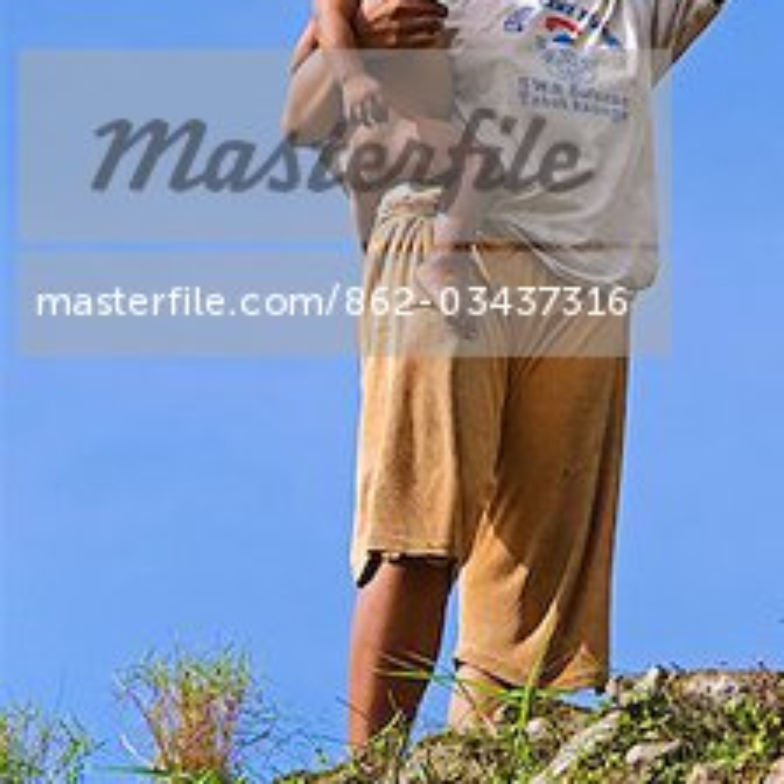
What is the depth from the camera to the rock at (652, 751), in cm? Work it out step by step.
Edge pixels: (624, 758), (680, 747)
Physical size across the line of sight ≈ 10.4 cm
Size in pixels = sqrt((680 - 624)^2 + (758 - 747)^2) = 57 px
Focal length ≈ 4800 px
Distance = focal length * physical size / size in pixels = 4800 * 10.4 / 57 = 875.8 cm
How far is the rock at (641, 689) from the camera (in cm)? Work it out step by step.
Edge pixels: (605, 691), (668, 673)
Physical size across the line of sight ≈ 12.6 cm
Size in pixels = sqrt((668 - 605)^2 + (691 - 673)^2) = 66 px
Distance = focal length * physical size / size in pixels = 4800 * 12.6 / 66 = 916.4 cm
